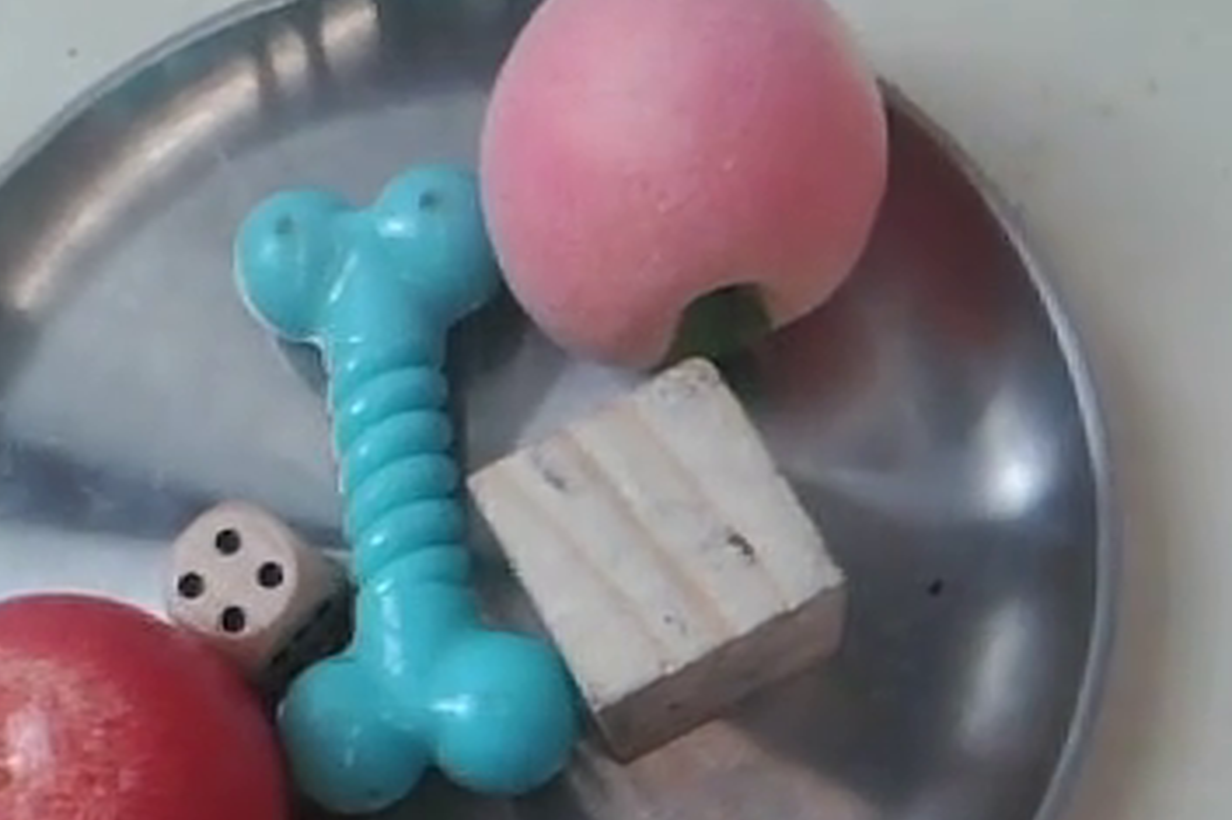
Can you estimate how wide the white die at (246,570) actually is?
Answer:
0.026 m
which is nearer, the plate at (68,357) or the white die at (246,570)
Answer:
The white die
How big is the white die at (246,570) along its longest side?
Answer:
0.037 m
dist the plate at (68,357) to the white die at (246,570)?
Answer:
0.088 m
